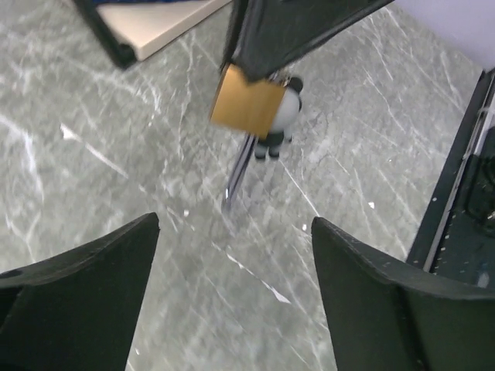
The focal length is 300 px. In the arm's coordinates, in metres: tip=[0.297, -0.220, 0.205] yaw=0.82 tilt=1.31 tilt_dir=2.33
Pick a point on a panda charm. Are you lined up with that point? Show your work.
Panda charm: at (291, 104)
Where the gripper would land if lowered vertically: (202, 276)
Error right in the picture ≈ 0.022 m
Error up in the picture ≈ 0.053 m
Picture right, in the arm's axes = (cos(yaw), sin(yaw)) = (cos(0.82), sin(0.82)) = (0.682, 0.731)
Picture up, in the arm's axes = (-sin(yaw), cos(yaw)) = (-0.731, 0.682)
Move = error right × picture right + error up × picture up = 0.022 × (0.682, 0.731) + 0.053 × (-0.731, 0.682) = (-0.024, 0.052) m
New position = tip + move = (0.297, -0.220) + (-0.024, 0.052) = (0.273, -0.168) m
Length of the move = √((-0.024)² + 0.052²) = 0.057 m
Lined up (within 0.02 m)? 0.057 ≥ 0.02, so no
